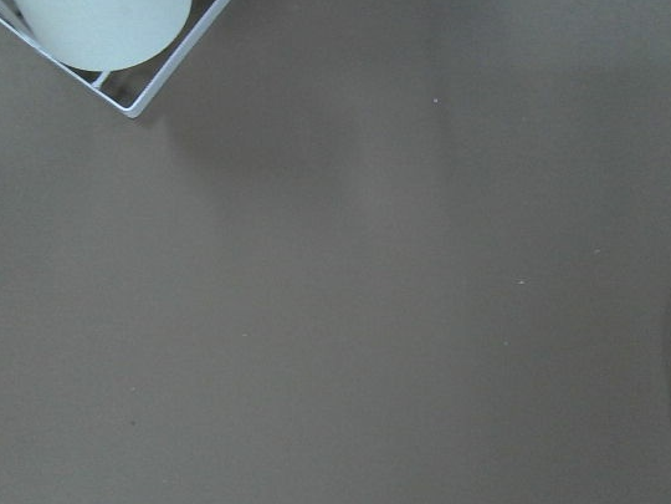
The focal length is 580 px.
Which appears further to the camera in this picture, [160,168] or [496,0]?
[496,0]

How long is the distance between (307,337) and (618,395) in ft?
0.663

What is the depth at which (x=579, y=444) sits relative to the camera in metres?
0.365

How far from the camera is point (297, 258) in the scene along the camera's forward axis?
35.3 centimetres

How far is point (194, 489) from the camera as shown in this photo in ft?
1.110

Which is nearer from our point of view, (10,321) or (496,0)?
(10,321)

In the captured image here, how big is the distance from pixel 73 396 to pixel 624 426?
339mm

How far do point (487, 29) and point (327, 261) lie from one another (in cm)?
18.4

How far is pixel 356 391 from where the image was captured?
35.2cm

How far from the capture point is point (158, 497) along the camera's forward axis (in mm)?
336

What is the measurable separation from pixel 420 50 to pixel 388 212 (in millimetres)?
107

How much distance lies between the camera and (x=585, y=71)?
14.99 inches

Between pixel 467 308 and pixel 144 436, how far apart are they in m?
0.209

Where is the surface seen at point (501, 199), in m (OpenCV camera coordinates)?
(0.106, -0.033, 0.369)

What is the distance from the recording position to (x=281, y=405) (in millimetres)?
347

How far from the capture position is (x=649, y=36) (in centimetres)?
38.7

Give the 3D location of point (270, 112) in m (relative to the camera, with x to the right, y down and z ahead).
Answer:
(-0.040, -0.086, 0.357)

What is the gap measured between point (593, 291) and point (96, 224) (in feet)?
1.022

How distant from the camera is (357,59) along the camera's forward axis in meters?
0.365

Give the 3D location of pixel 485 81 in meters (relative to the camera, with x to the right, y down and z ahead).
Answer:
(0.097, -0.110, 0.373)
